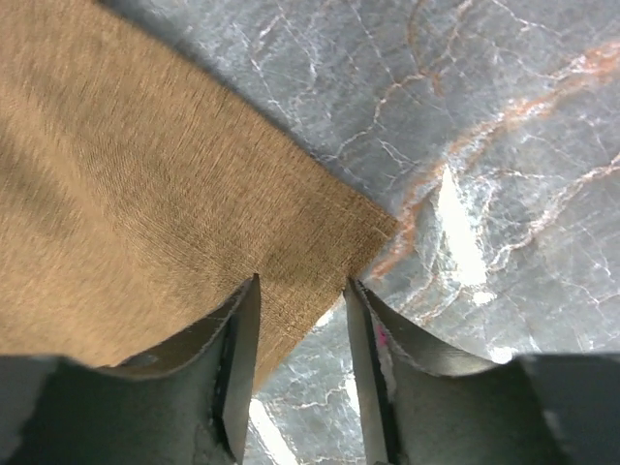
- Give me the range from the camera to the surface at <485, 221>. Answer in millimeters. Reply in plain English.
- Roughly 133 mm.
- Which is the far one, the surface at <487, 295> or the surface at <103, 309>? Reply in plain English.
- I think the surface at <103, 309>.
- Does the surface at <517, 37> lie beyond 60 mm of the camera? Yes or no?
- yes
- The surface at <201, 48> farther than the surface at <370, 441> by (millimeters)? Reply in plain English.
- Depth difference is 29 mm.
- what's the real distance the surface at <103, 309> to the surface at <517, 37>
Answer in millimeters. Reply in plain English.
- About 198 mm, straight-line.
